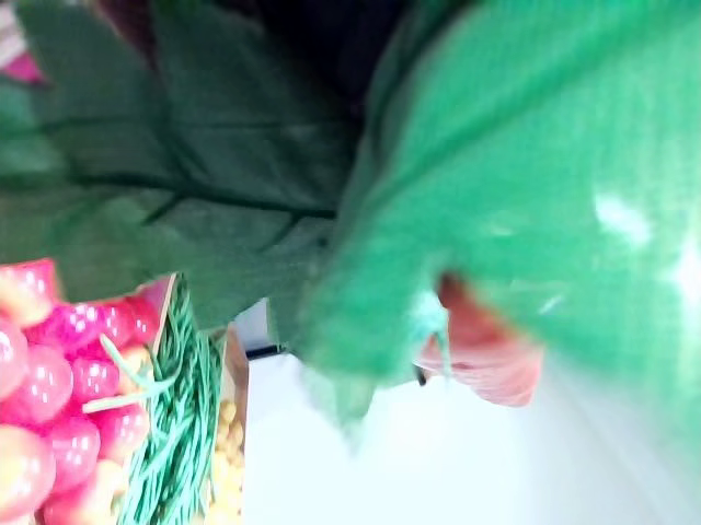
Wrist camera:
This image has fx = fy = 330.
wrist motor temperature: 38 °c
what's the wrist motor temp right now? 38 °c
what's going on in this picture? it's a blurry, tilted view of what looks like a produce display, with shiny red round things and thin green strands on the left and a big green plastic-looking sheet on the right.
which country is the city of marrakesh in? marrakesh is in morocco.
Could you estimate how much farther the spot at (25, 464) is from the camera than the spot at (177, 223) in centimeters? about 11.7 cm
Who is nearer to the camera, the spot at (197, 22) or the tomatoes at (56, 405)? the spot at (197, 22)
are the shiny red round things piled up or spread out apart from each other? they're piled up together.
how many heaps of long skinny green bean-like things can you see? there's just one heap of them.
